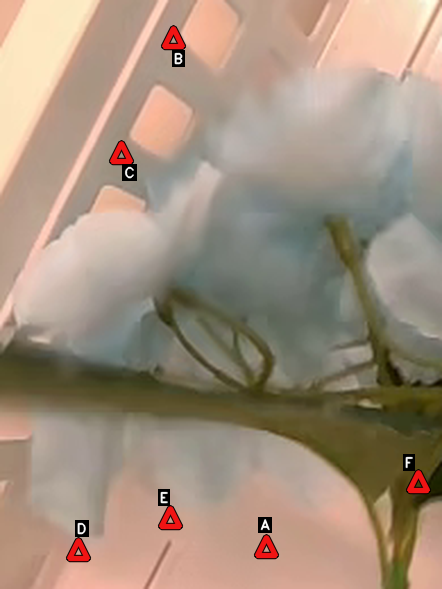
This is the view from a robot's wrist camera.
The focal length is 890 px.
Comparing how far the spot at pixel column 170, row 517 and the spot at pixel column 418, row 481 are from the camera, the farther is the spot at pixel column 170, row 517.
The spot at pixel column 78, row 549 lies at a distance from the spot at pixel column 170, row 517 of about 3.1 cm.
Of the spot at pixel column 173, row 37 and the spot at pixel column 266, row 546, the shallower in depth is the spot at pixel column 173, row 37.
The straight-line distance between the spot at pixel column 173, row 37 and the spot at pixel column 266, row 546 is 14.2 cm.
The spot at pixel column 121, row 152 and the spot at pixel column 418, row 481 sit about 10.4 cm from each other.
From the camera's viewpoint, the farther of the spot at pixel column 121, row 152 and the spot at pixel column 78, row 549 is the spot at pixel column 78, row 549.
